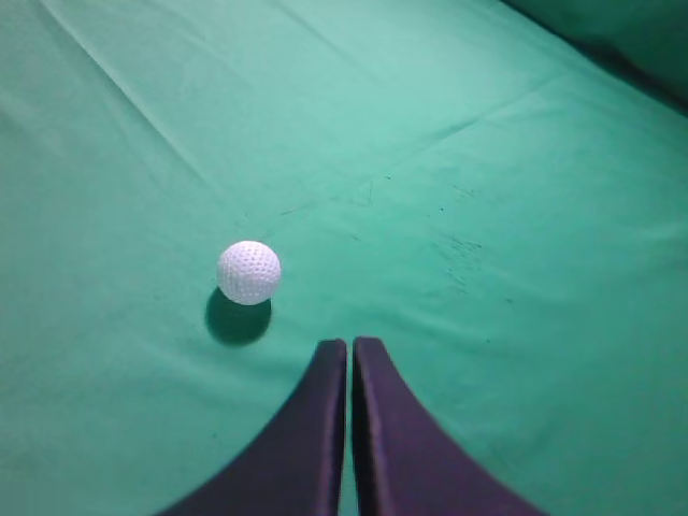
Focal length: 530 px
Operator: How big is the depth gap between the point at (491, 233) and the point at (617, 385) (cm)?
Robot: 6.3
Operator: In this photo, does the point at (103, 292) lie less than 19 cm from the point the shot was taken from?
Robot: No
Operator: From where this photo was taken, how far away is the point at (670, 263) (cm)?
Robot: 47.3
Operator: How far is the point at (184, 261) from me, looking through this camera (cm)?
Robot: 34.8
